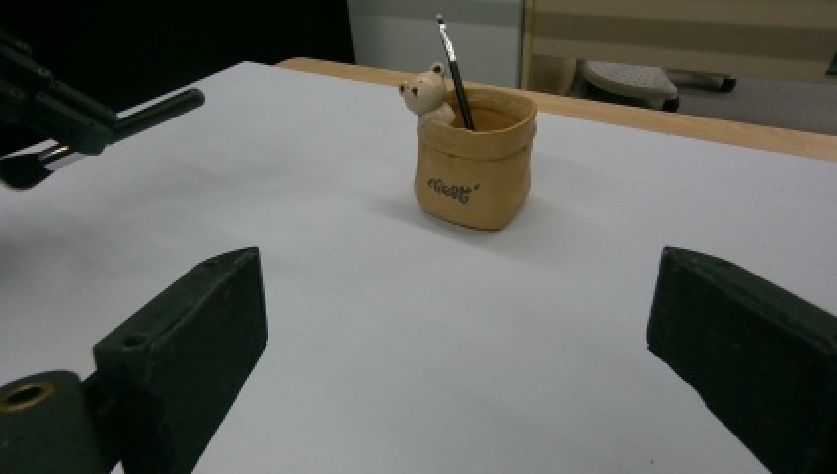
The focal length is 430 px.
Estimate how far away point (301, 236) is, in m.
0.318
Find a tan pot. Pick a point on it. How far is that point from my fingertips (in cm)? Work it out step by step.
Where the fingertips would meet: at (451, 262), depth ≈ 11.2 cm
Tan pot: at (472, 184), depth ≈ 27.7 cm
Ahead = object depth − fingertip depth = 27.7 − 11.2 = 16.5 cm
Right of the fingertips ≈ 2.7 cm
Down from the fingertips ≈ -4.0 cm
Distance = √(ahead² + right² + down²) = √(16.5² + 2.7² + (-4.0)²) = 17.2 cm
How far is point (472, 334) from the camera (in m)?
0.235
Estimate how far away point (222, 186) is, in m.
0.384
